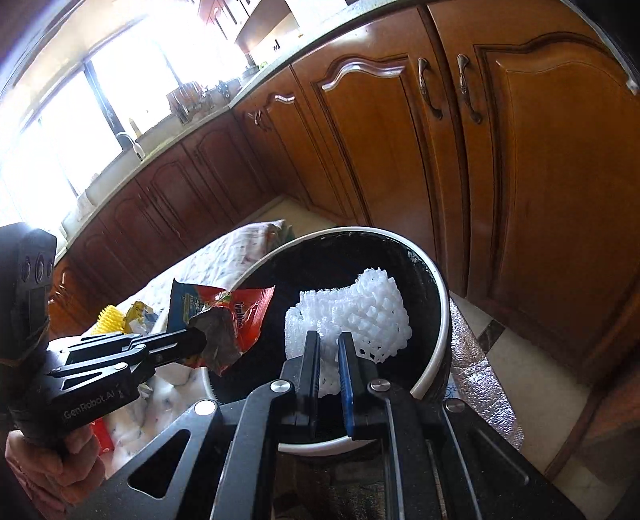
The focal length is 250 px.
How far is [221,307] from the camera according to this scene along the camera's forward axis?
0.148m

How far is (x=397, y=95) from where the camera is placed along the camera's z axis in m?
0.355

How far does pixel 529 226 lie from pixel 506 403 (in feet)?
0.966

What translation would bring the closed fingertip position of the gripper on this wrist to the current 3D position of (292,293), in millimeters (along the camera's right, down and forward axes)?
(-36, -17, 133)

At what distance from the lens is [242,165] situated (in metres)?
1.387

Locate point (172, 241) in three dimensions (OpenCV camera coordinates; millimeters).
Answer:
(-984, -216, 1363)

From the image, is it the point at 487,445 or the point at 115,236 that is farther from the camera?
the point at 115,236

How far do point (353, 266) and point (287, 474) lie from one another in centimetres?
21.3

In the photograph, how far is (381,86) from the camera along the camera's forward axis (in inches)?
14.38

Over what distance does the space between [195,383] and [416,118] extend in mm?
523

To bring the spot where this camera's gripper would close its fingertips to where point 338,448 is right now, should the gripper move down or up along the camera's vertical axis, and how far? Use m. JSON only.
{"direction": "down", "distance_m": 0.055}

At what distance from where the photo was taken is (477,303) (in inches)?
22.24

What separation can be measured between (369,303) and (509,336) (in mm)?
598

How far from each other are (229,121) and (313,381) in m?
1.591

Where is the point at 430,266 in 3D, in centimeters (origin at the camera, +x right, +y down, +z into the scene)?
(7.4, -0.6, 16.1)

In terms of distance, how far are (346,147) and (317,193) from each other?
1.355 ft

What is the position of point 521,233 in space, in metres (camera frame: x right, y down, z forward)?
(0.354, -0.075, 0.335)

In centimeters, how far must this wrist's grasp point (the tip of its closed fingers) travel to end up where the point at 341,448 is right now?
6.0

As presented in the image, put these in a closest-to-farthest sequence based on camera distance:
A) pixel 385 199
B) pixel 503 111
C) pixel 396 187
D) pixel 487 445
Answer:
pixel 487 445 < pixel 503 111 < pixel 396 187 < pixel 385 199

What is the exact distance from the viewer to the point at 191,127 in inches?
43.64

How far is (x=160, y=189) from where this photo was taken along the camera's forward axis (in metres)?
1.183

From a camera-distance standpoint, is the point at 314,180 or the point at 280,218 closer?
the point at 314,180

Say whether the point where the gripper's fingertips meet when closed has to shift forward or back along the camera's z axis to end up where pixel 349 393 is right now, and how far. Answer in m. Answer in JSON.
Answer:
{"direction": "back", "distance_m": 0.055}

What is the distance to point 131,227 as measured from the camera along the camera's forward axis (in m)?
1.175

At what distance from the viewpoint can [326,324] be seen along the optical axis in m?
0.130

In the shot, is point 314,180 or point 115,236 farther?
point 115,236

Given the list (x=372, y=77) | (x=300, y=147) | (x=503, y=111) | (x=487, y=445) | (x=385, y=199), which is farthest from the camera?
(x=300, y=147)
